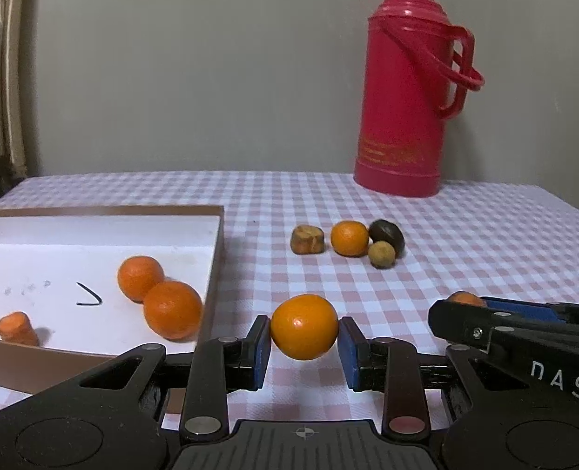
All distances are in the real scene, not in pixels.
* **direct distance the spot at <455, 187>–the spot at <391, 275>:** 37 cm
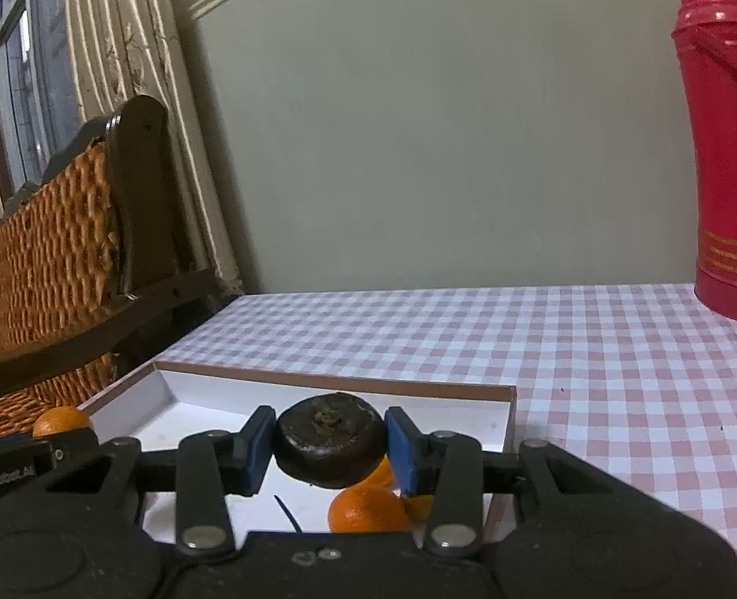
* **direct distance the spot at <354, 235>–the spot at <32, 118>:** 184 cm
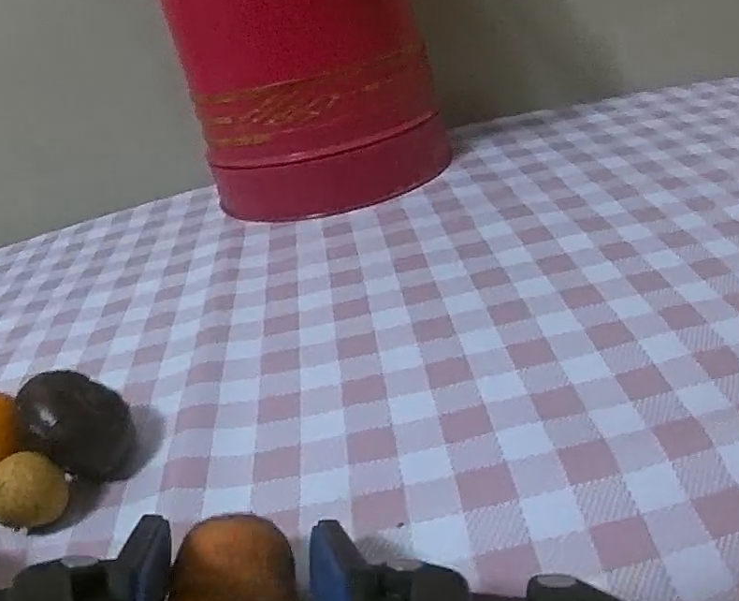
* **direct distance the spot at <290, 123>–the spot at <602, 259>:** 18 cm
